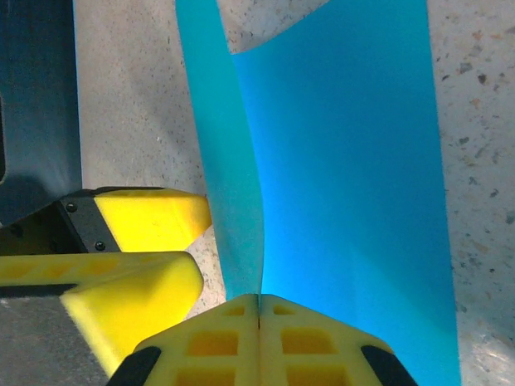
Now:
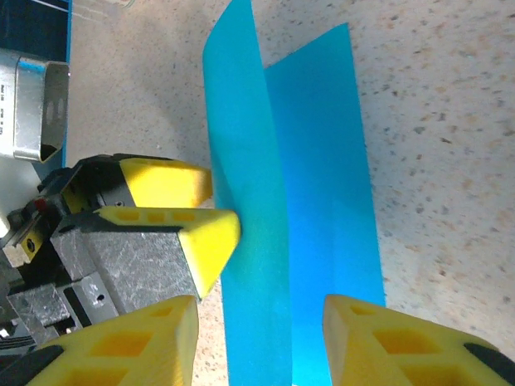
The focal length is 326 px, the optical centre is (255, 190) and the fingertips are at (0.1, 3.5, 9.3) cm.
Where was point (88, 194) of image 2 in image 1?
[52, 236]
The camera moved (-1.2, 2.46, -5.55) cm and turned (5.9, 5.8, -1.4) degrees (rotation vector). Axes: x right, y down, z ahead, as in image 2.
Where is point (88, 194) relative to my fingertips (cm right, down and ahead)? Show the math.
In image 1: (52, 236)
Lens distortion: small
Without the rotation = (52, 236) rotated by (-5.9, -5.8, 1.4) degrees = (-4, 270)
Disparity in x = -4 - 88 = -92 px
Pixels from centre = -4 - 255 = -259 px
Depth = (focal length * move right - pixels from centre * move ahead) / disparity = (326 * (-1.2) - (-259) * (-5.55)) / (-92) = (-391.2 - 1437.45) / (-92) = -1828.65 / (-92) = 19.9 cm
Right of the camera = (x - centre x) * depth / focal length = (88 - 255) * 19.9 / 326 = -10.2 cm
Down from the camera = (y - centre y) * depth / focal length = (194 - 190) * 19.9 / 326 = 0.2 cm
From the fingertips = (right, down, depth) - fingertips = (-10.2, 0.2, 19.9) - (0.1, 3.5, 9.3) = (-10.3, -3.3, 10.6) cm
Between the fingers? no
